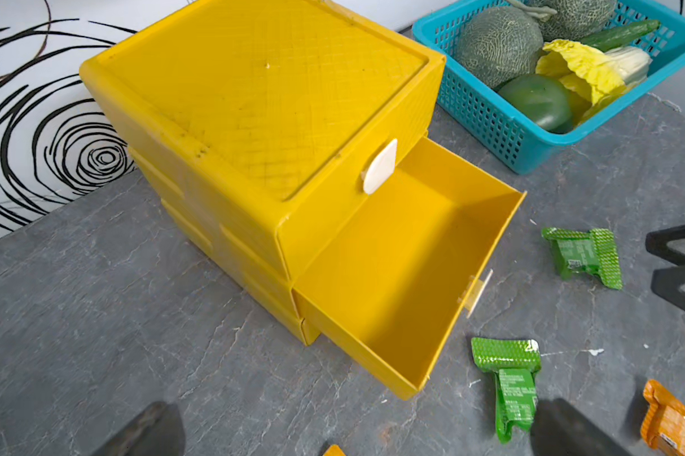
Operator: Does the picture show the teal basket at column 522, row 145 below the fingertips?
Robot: no
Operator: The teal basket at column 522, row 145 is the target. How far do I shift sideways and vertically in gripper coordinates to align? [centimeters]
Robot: 20.5 centimeters to the right, 6.3 centimeters down
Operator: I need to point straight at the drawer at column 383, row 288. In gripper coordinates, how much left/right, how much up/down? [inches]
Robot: 1.0 inches to the right, 5.2 inches down
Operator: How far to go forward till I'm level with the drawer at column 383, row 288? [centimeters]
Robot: roughly 21.0 centimeters
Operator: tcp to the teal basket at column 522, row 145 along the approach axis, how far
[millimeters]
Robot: roughly 378 millimeters
